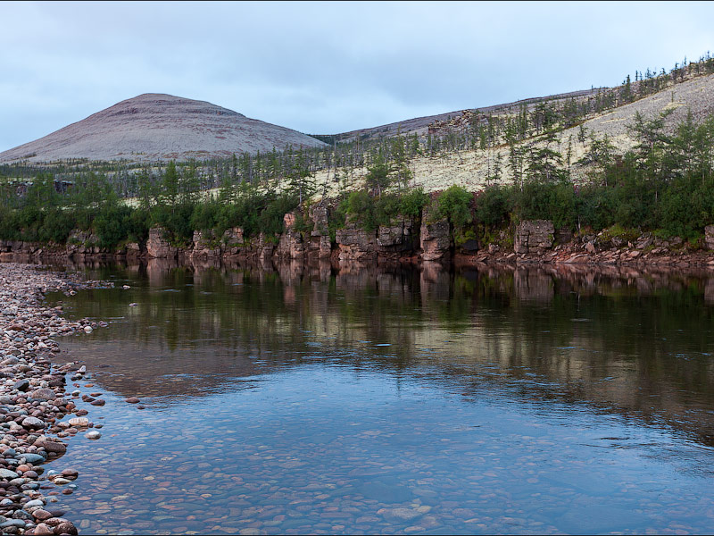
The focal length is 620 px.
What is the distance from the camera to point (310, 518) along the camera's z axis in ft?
31.0

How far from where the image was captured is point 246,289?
50.9 meters

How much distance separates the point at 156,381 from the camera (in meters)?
18.2

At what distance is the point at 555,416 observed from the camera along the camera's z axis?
14336 millimetres

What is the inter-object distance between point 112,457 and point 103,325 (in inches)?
744

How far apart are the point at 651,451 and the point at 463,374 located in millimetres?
7322

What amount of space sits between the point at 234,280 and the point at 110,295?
1908 cm

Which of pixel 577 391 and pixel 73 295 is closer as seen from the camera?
pixel 577 391

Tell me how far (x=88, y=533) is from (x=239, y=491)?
2380 millimetres

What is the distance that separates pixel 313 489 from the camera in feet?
34.4

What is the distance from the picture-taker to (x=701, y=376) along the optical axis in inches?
710

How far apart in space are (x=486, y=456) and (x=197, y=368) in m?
11.1

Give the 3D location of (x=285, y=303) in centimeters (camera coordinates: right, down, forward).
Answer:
(-462, 227, 4015)

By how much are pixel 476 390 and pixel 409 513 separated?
766 centimetres

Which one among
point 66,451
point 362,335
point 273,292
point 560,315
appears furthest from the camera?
point 273,292

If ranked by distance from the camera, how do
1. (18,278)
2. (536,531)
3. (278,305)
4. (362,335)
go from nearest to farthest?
(536,531)
(362,335)
(278,305)
(18,278)

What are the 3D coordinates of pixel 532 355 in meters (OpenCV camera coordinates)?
(6.06, 3.04, 21.66)

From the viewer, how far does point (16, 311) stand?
32.6 metres

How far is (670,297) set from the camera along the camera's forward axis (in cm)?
3996

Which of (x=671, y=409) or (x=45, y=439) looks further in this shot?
(x=671, y=409)

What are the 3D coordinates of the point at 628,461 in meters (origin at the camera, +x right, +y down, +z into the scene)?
(4.96, 3.53, 11.44)

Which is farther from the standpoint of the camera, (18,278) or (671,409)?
(18,278)

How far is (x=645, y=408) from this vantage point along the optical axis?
48.9ft
